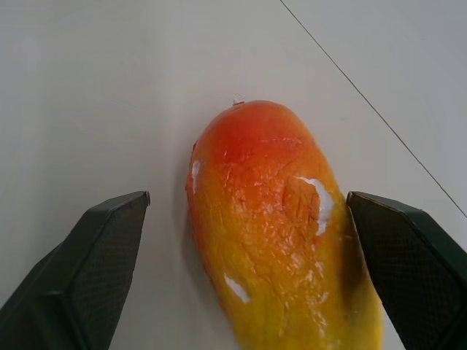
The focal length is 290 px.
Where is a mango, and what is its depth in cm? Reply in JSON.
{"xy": [278, 232], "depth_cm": 7.6}
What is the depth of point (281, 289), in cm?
7.1
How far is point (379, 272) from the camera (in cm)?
7.9
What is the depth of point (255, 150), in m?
0.085
